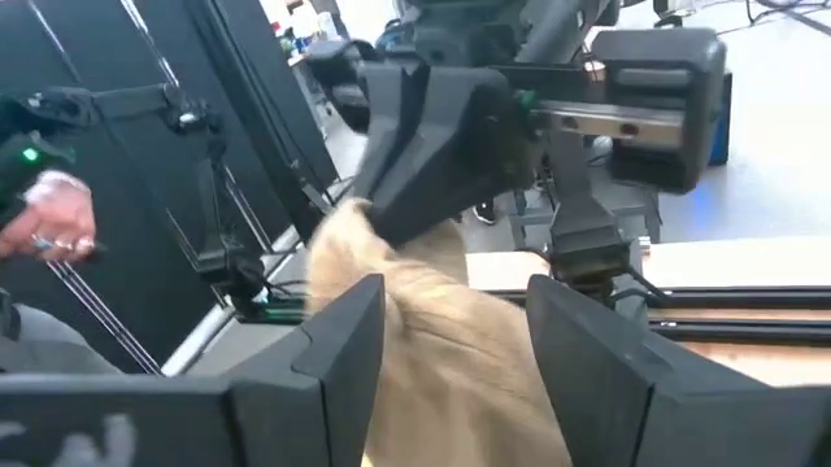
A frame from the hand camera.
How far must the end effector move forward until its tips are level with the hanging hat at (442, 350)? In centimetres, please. 1.5
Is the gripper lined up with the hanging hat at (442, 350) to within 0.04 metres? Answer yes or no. yes
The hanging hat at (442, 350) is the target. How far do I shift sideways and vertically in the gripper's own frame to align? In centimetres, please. left 0.2 and down 2.7
